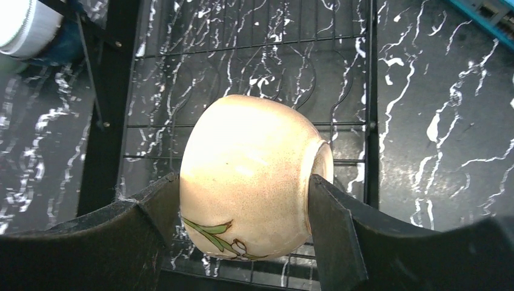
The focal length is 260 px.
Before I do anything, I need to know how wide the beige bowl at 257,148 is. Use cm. 7 centimetres
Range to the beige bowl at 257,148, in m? 0.14 metres
